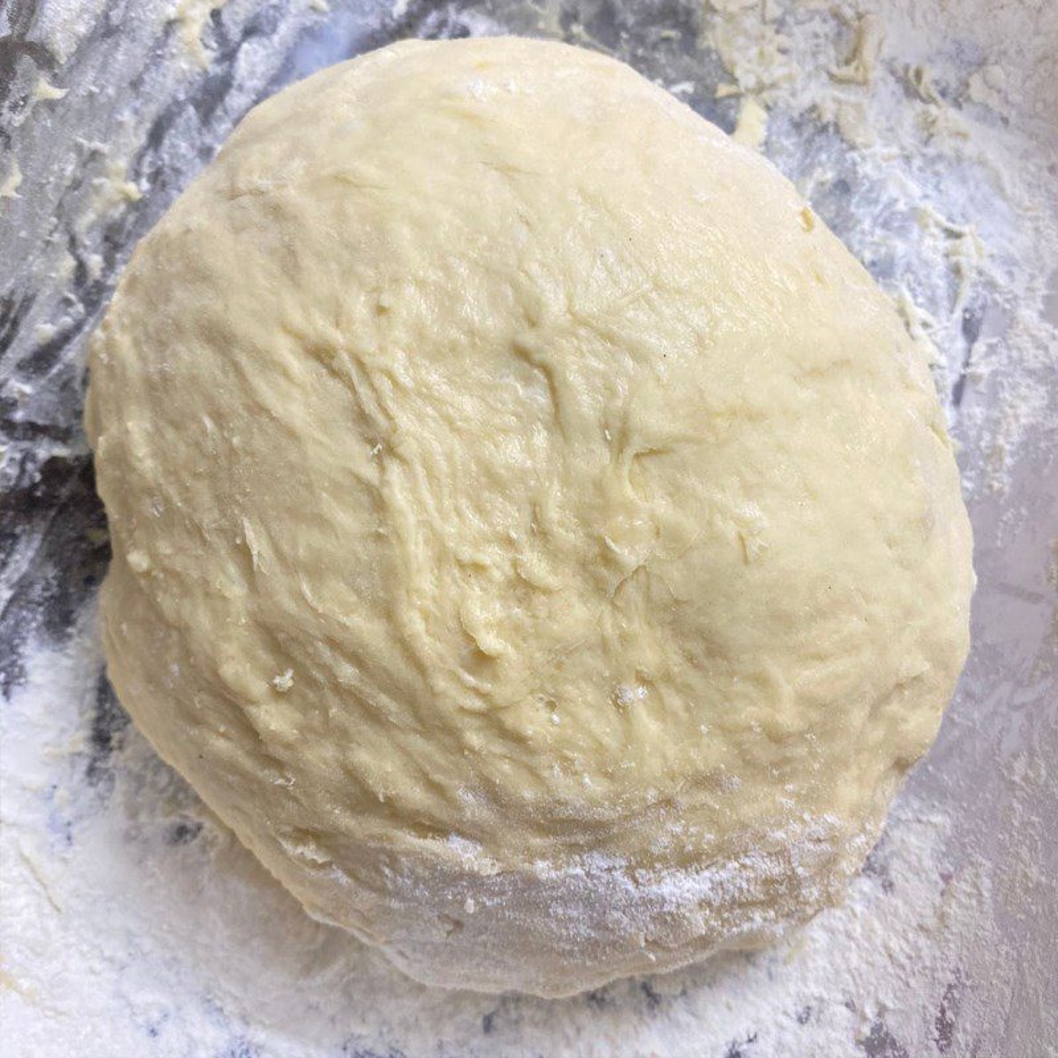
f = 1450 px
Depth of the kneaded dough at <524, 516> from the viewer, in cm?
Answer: 31.8
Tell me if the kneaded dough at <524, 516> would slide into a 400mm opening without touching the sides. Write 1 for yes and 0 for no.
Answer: 1
